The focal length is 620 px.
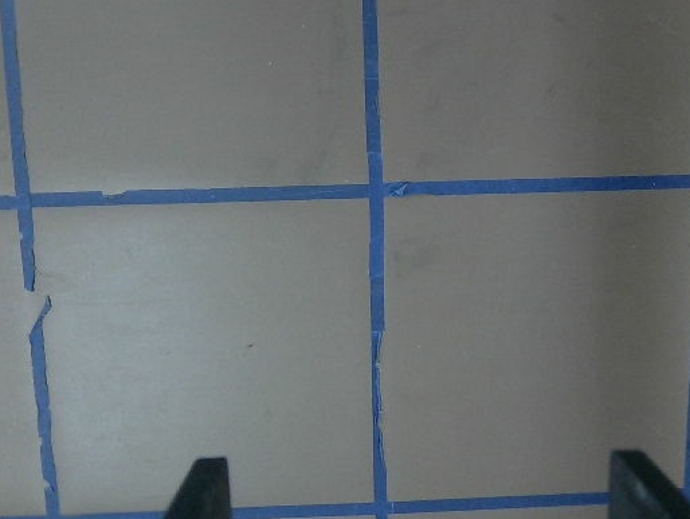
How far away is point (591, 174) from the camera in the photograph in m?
0.436

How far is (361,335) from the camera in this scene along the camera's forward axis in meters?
0.456

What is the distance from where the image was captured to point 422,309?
453 mm

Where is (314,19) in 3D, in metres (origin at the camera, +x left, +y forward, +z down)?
(0.020, 0.419, -0.162)

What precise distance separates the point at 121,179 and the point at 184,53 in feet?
0.318

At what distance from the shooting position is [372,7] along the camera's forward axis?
16.45 inches

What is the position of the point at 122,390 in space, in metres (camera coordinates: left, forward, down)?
(0.161, 0.463, 0.095)

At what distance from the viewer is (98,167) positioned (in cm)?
43.7

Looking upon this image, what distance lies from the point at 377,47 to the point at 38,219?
0.264 meters

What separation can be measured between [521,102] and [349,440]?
10.80 inches

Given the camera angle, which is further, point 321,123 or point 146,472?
point 146,472

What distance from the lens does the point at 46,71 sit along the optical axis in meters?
0.426

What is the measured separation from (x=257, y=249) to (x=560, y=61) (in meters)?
0.249

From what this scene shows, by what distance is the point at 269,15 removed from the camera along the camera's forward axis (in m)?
0.419

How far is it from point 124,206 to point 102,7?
0.133 metres

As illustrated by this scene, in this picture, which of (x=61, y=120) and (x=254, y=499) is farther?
(x=254, y=499)

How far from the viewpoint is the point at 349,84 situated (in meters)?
0.427

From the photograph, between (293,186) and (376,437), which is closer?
(293,186)

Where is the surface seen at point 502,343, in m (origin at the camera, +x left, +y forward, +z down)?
(-0.116, 0.457, 0.062)

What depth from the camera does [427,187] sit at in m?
0.438

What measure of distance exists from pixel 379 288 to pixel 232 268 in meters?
0.105
